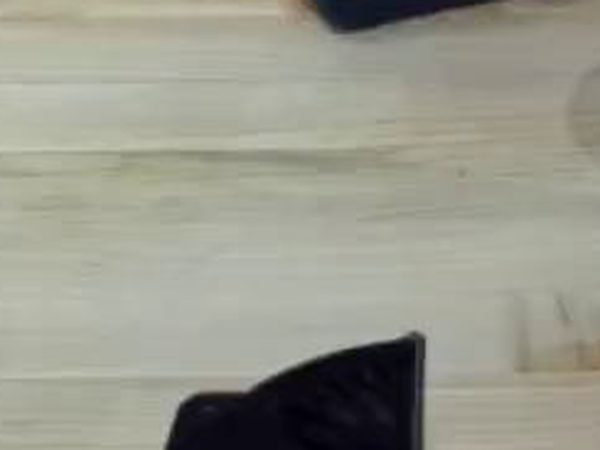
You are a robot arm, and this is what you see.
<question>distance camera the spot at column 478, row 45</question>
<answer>56.1 cm</answer>
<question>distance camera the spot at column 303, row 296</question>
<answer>51.7 cm</answer>
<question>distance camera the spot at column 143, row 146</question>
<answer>56.6 cm</answer>
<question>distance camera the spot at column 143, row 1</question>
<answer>60.5 cm</answer>
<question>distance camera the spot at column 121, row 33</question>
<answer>59.8 cm</answer>
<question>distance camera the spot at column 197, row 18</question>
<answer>59.5 cm</answer>
